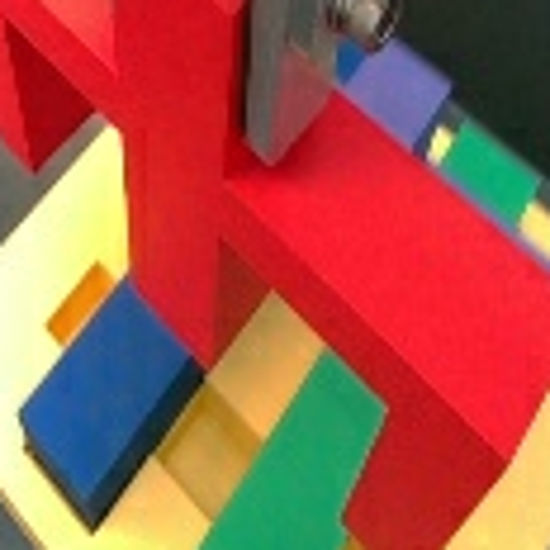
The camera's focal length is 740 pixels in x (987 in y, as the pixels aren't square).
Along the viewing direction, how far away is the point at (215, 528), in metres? roughly 0.262 m
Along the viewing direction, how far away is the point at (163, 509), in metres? roughly 0.289 m
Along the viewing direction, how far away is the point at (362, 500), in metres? roughly 0.179 m
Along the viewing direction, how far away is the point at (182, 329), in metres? roughly 0.202 m
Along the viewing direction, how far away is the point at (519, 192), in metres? roughly 0.327 m
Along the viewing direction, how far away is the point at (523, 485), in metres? roughly 0.310 m
